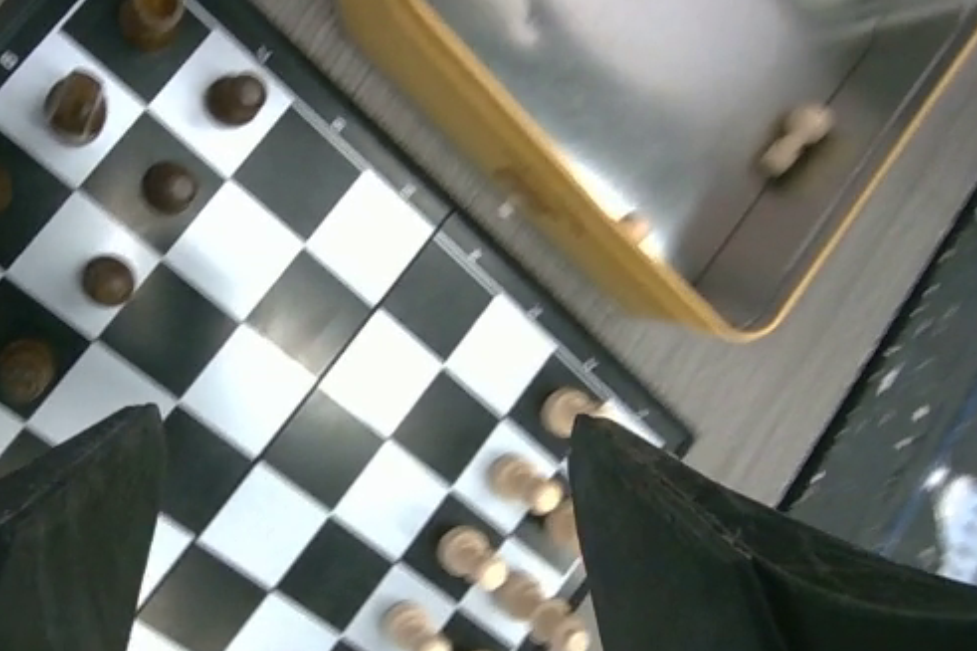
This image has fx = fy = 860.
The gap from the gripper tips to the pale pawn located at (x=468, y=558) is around 17cm.
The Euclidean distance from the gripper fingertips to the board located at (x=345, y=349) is 14cm.
